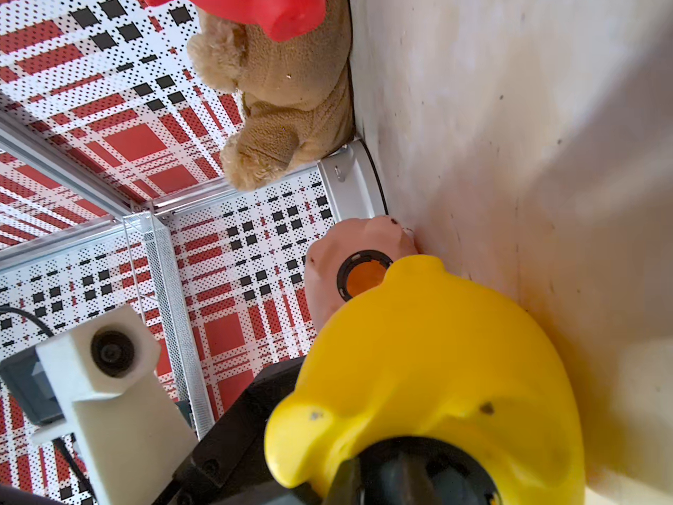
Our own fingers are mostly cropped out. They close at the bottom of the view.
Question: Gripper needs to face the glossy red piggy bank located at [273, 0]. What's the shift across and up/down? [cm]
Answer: 4.4 centimetres to the left, 12.0 centimetres up

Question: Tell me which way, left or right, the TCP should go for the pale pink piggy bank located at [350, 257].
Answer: Left

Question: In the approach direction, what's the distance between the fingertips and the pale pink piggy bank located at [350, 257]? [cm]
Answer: 17.9 centimetres

